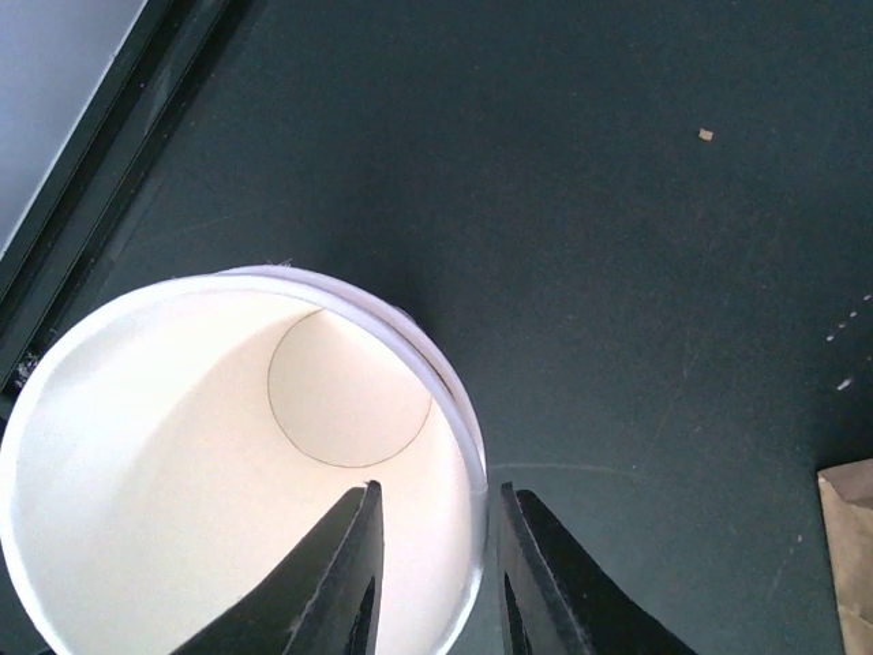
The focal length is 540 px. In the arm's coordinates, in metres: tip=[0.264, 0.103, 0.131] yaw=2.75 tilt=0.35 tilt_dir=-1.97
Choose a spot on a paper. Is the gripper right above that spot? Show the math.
Paper: at (843, 485)
Where the gripper would land: (443, 383)
Offset right in the picture ≈ 0.160 m
Offset up in the picture ≈ -0.039 m
Picture right, in the arm's axes = (cos(yaw), sin(yaw)) = (cos(2.75), sin(2.75)) = (-0.924, 0.382)
Picture up, in the arm's axes = (-sin(yaw), cos(yaw)) = (-0.382, -0.924)
Move = offset right × picture right + offset up × picture up = 0.160 × (-0.924, 0.382) + (-0.039) × (-0.382, -0.924) = (-0.133, 0.097) m
New position = tip + move = (0.264, 0.103) + (-0.133, 0.097) = (0.131, 0.200) m
Distance to move = √((-0.133)² + 0.097²) = 0.165 m
Lined up (within 0.02 m)? 0.165 ≥ 0.02, so no
